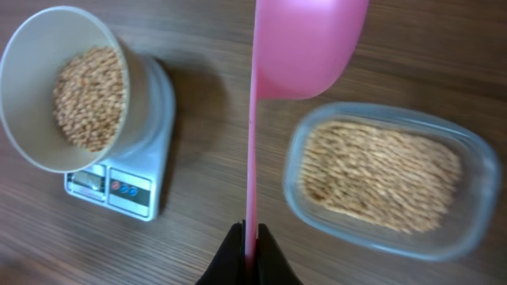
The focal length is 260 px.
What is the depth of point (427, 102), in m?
0.269
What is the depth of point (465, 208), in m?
0.212
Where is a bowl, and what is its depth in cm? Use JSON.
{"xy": [439, 245], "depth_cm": 21.6}
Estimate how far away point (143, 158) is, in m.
0.328
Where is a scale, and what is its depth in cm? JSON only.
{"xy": [119, 184], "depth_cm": 34.4}
